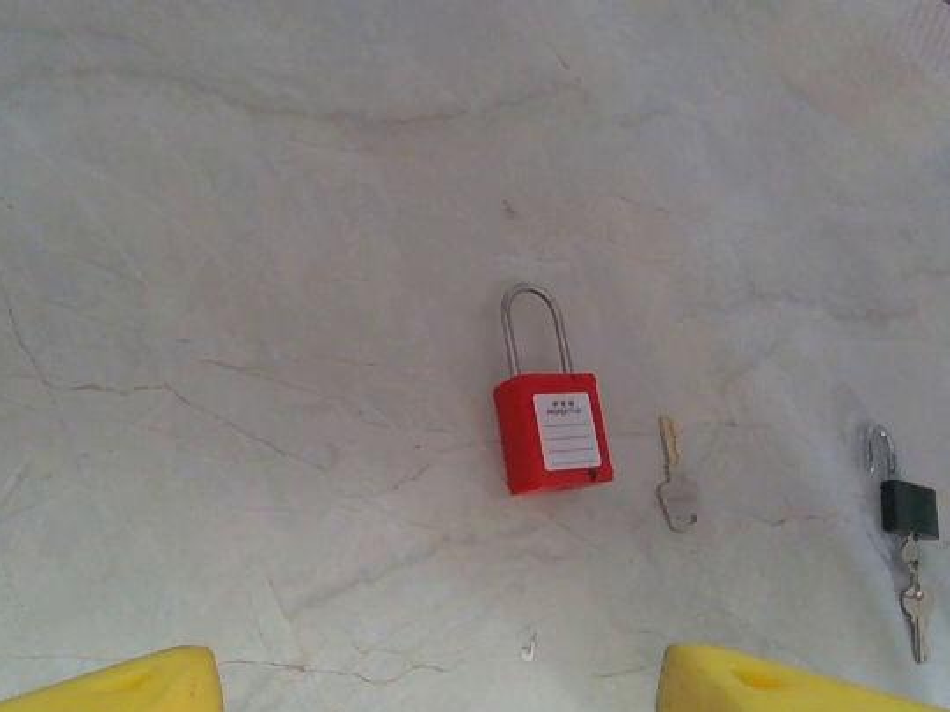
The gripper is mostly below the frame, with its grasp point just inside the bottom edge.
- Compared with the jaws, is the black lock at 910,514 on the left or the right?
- Should be right.
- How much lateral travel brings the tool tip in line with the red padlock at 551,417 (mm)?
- It comes to 46 mm right.
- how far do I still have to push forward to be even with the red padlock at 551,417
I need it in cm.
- 17.5 cm from the fingertips.
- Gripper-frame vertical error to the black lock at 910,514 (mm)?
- It's 134 mm down.
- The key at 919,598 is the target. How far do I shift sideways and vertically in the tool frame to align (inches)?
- The gripper should go 10.3 in right and 6.9 in down.
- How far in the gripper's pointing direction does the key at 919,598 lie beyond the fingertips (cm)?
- It's 22.2 cm.
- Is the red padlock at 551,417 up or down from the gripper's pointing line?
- Move down.
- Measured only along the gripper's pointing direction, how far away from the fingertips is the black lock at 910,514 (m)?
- Approx. 0.243 m.
